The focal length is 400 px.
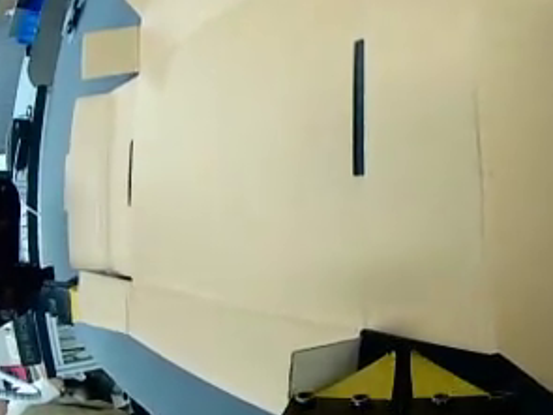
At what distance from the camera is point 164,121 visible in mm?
226

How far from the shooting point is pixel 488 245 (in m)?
0.087

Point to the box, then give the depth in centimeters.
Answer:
[347,143], 12.2 centimeters

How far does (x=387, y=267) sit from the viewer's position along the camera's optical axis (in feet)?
0.360

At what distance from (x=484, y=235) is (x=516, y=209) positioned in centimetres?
1.1

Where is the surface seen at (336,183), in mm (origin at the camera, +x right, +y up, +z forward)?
(19, 8, 125)

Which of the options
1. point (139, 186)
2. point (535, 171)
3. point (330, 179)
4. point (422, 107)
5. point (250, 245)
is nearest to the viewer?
point (535, 171)

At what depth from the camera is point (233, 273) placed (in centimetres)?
16.8

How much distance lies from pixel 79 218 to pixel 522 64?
0.321 m

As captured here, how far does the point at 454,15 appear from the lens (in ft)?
0.307

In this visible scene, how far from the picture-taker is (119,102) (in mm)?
297

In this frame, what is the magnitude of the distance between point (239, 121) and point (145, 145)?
0.343 ft

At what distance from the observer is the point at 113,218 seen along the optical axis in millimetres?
292

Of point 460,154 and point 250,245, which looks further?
point 250,245

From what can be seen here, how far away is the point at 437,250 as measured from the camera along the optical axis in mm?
97

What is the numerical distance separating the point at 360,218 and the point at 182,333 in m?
0.131

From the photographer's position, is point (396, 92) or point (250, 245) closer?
point (396, 92)

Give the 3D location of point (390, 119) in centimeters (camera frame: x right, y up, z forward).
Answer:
(3.2, 2.6, 11.0)
